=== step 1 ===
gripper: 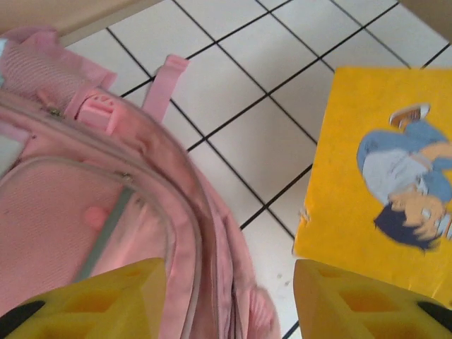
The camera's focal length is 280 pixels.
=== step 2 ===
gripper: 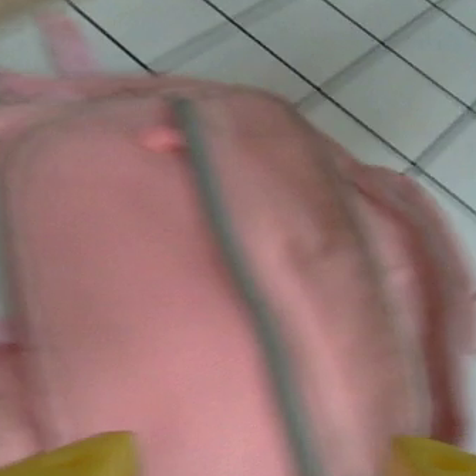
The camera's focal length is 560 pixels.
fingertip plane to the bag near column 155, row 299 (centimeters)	14.5
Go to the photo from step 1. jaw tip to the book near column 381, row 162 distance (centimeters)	15.5
